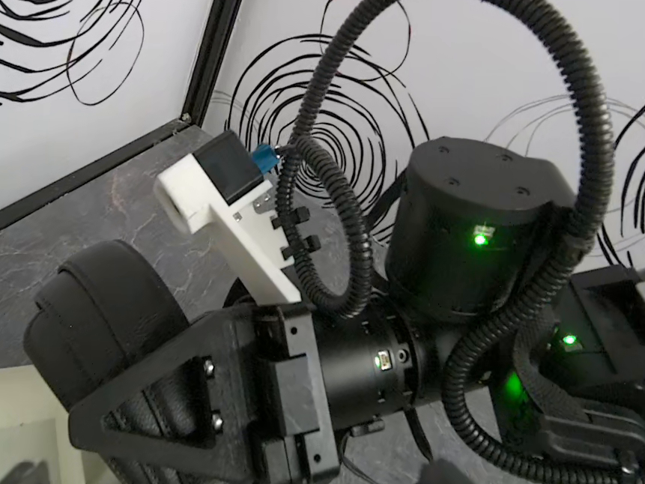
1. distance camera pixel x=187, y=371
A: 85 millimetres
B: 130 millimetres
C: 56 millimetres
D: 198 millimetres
D: 198 millimetres
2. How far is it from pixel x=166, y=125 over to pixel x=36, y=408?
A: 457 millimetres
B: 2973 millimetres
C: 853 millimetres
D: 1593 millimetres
A: 457 millimetres
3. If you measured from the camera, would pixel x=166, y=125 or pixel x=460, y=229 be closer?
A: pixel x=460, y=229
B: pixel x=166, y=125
A: pixel x=460, y=229
